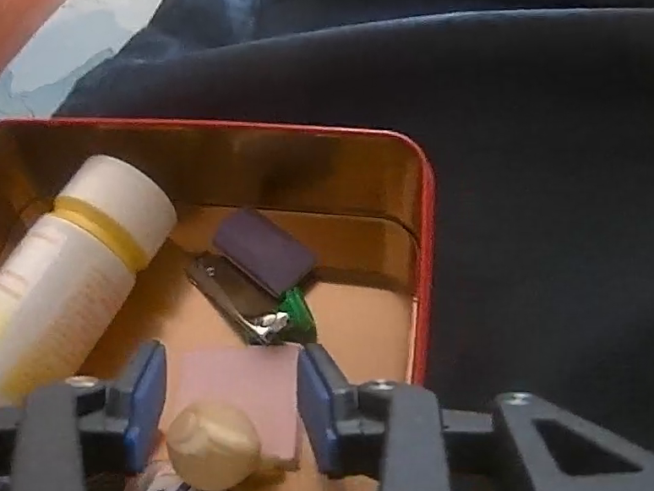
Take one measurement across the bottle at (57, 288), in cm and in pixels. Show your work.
Physical size ≈ 4.4 cm
Endpoints: (10, 255), (107, 324)
Apparent size = √((107 − 10)² + (324 − 255)²) = 119 px
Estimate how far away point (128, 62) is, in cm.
33.6
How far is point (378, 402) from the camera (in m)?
0.100
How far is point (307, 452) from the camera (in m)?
0.210
